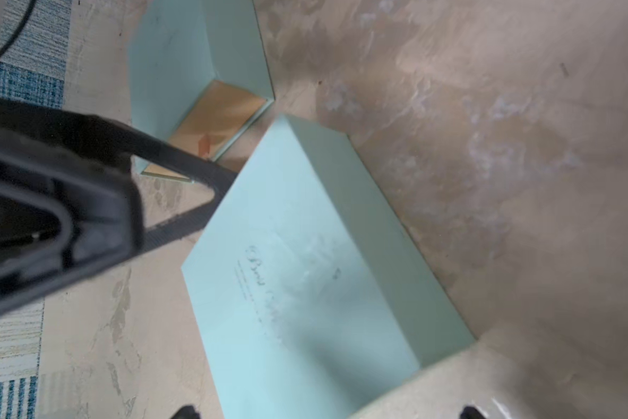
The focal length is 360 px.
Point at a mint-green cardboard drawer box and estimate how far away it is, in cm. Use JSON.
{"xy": [325, 311], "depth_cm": 11.5}
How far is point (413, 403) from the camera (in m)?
0.130
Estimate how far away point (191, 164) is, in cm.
17.2
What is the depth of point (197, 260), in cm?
16.8
